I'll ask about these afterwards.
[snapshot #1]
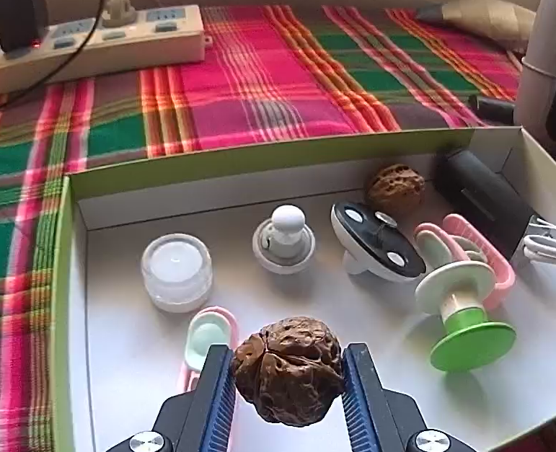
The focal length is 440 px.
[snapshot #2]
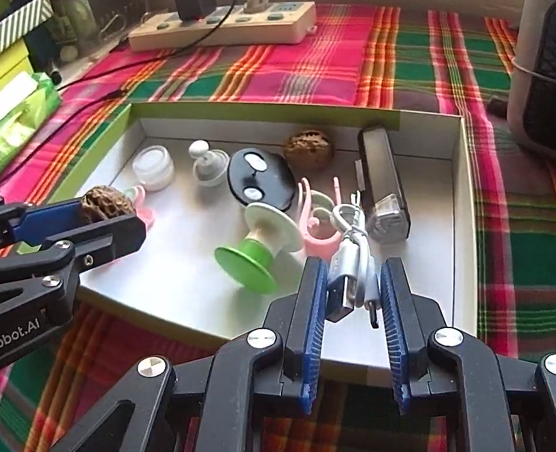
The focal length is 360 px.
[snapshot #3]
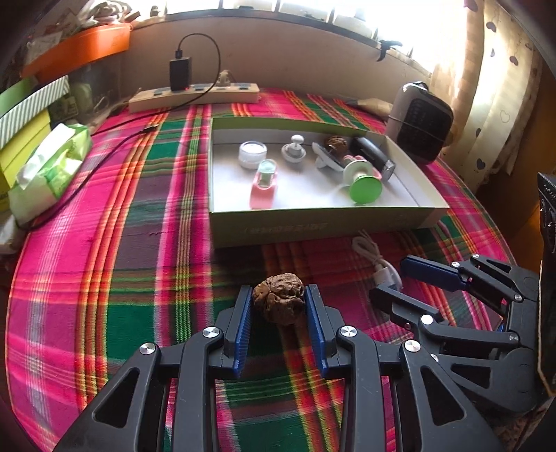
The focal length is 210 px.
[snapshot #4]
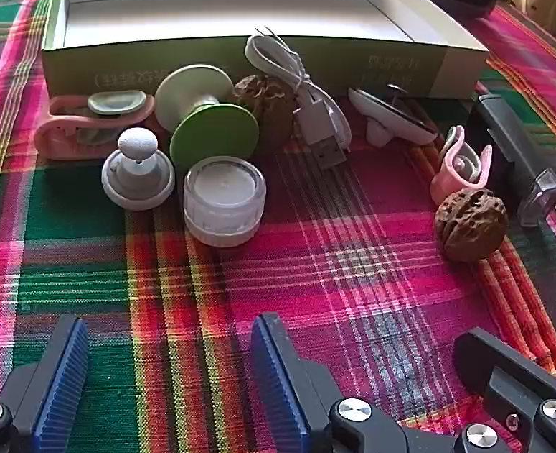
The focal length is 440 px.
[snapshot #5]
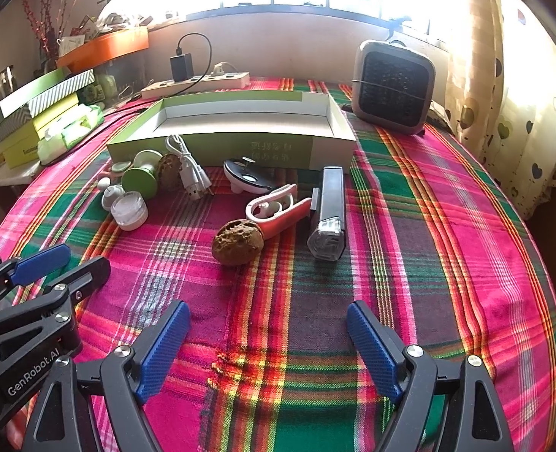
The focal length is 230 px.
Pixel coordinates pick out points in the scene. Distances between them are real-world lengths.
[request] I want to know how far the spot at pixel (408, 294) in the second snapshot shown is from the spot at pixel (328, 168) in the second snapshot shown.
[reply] 0.138 m
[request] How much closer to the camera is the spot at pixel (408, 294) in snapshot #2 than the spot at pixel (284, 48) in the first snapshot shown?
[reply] 0.262 m
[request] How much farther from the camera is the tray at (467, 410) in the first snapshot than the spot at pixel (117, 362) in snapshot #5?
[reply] 0.091 m
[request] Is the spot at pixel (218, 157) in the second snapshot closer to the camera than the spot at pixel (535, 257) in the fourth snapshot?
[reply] no
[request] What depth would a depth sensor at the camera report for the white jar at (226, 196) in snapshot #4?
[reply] 0.141 m
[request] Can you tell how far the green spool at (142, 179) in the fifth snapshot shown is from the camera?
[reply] 0.156 m
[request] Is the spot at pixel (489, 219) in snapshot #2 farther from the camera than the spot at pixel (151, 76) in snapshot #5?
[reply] no
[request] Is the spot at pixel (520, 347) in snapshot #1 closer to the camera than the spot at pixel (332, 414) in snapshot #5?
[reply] no
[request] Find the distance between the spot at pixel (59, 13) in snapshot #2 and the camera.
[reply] 0.437 m
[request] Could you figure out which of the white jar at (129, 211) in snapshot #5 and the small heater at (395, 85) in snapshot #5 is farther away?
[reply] the small heater
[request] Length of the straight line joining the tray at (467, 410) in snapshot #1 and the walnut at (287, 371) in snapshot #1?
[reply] 0.091 m
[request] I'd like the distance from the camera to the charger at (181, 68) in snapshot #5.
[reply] 0.403 m
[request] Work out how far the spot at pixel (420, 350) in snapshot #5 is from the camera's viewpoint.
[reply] 0.066 m
